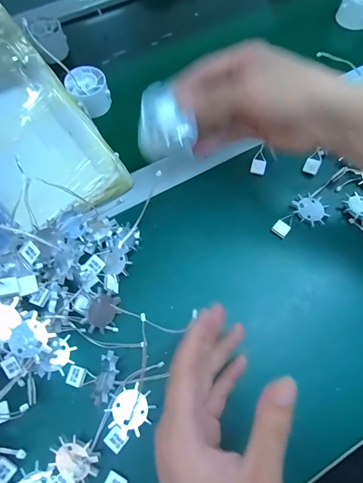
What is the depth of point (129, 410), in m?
0.264
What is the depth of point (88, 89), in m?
0.382
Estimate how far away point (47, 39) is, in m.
0.418
